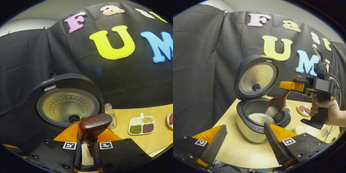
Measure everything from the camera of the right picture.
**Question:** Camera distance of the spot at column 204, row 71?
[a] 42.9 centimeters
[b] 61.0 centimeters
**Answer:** [b] 61.0 centimeters

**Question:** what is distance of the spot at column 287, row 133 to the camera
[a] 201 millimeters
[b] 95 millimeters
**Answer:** [b] 95 millimeters

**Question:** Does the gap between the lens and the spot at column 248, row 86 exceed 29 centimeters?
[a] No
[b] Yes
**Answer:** [b] Yes

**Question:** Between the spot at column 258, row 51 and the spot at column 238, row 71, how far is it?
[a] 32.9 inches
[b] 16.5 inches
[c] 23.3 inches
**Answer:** [c] 23.3 inches

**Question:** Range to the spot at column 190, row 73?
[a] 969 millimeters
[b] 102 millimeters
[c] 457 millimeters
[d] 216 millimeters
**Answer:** [c] 457 millimeters

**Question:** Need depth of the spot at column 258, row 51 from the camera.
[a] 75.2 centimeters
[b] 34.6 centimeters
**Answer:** [a] 75.2 centimeters

